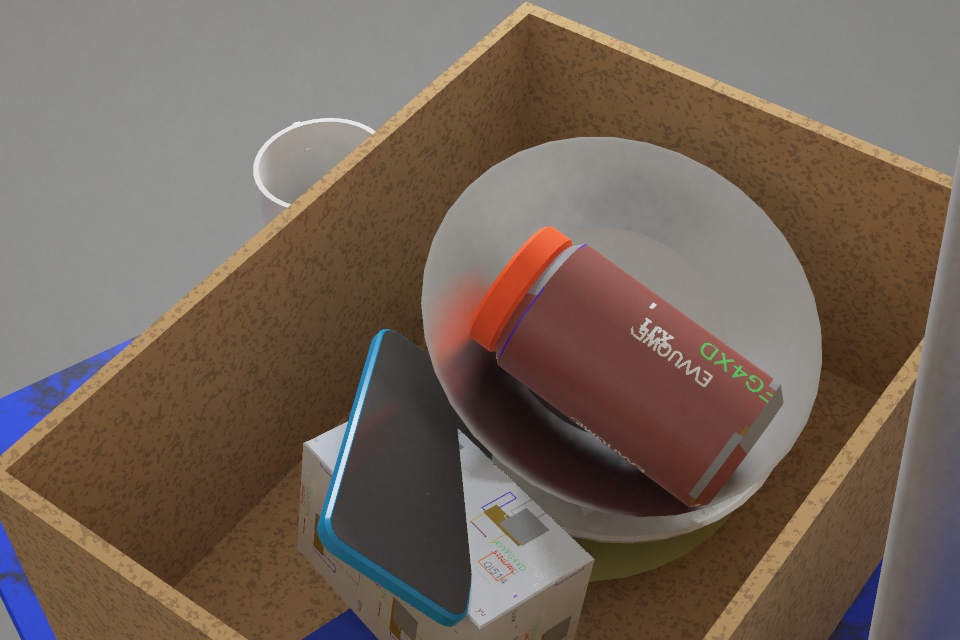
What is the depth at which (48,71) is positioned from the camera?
2.297 meters

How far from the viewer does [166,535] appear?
789 millimetres

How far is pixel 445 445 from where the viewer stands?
0.712 m

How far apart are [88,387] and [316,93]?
5.204ft

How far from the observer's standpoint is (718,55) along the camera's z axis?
225.5cm

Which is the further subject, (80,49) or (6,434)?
(80,49)

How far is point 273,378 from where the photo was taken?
0.808 meters

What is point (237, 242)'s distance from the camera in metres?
2.038

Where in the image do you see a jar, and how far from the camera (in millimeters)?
(625, 365), 677 millimeters

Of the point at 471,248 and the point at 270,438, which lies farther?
the point at 270,438

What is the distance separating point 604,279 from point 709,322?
0.354ft

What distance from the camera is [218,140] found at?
2.176m

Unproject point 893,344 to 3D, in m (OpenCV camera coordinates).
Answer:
(0.226, 0.013, 0.848)

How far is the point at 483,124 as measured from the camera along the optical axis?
874 mm

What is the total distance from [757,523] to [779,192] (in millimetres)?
177

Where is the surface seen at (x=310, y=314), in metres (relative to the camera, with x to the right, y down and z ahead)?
(-0.089, -0.003, 0.810)

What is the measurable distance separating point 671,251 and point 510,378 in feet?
0.379

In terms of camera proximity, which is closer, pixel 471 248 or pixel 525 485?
pixel 471 248
